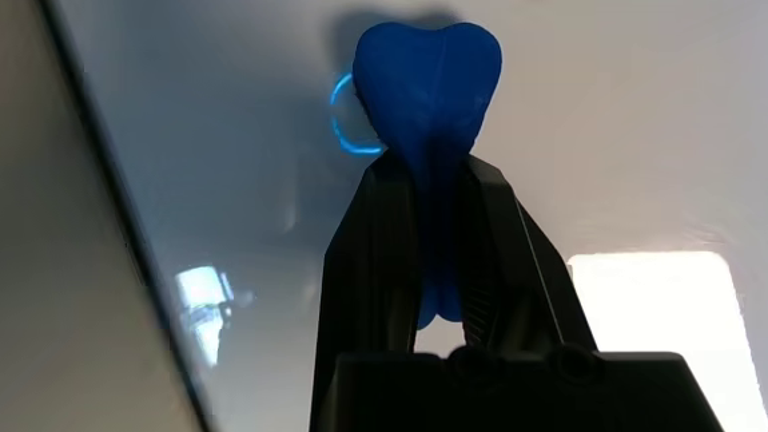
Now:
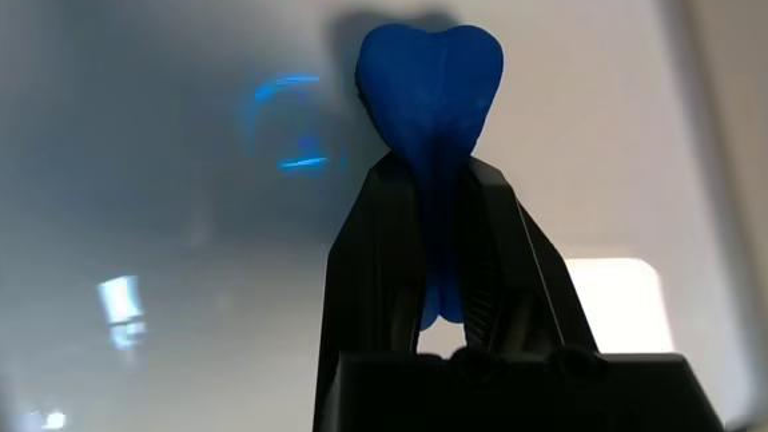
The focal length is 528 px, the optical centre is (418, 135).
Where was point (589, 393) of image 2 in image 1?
on the gripper
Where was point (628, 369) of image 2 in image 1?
on the gripper
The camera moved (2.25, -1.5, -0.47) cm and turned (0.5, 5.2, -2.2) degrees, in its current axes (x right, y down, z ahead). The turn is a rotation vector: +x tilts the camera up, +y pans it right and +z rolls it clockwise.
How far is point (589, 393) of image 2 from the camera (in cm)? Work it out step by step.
Match in image 1: it moves with the camera, so can't triangulate
Depth ≈ 6.2 cm
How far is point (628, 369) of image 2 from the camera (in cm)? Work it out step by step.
Match in image 1: it moves with the camera, so can't triangulate
Depth ≈ 6.5 cm
